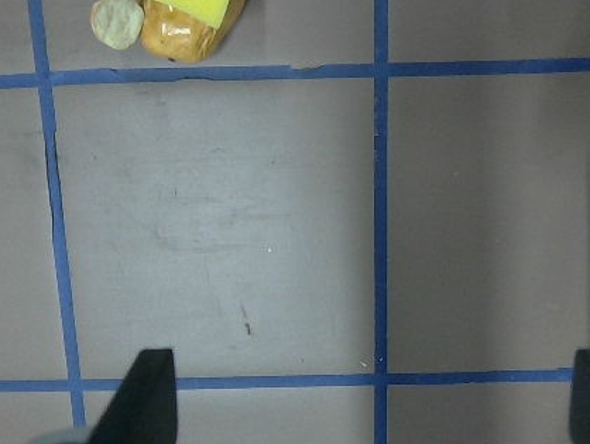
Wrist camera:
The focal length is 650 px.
Report the point-to-point distance between the spot at pixel column 130, row 297 and the spot at pixel column 167, row 212. Give it in millimetres. Digits only. 70
How far does the spot at pixel column 78, row 376 sit from the spot at pixel column 346, row 361 in millimetres? Digits only. 203
What depth does the camera see the spot at pixel column 201, row 78 at in millimetres? Digits only. 462
How much distance separates the camera from the spot at pixel column 78, row 376 in millimetres? Digits only. 505
From this vantage point, how far off is the spot at pixel column 89, row 108 in millimetres? Digits only. 468
Estimate the distance between the camera and the spot at pixel column 109, row 308. Give it in millimetres. Digits only. 495
Depth estimate for the spot at pixel column 130, row 297, please. Give it in millimetres. Digits only. 493
Please report the distance between the lens and the spot at pixel column 346, row 361. Give it in millimetres. Digits only. 496
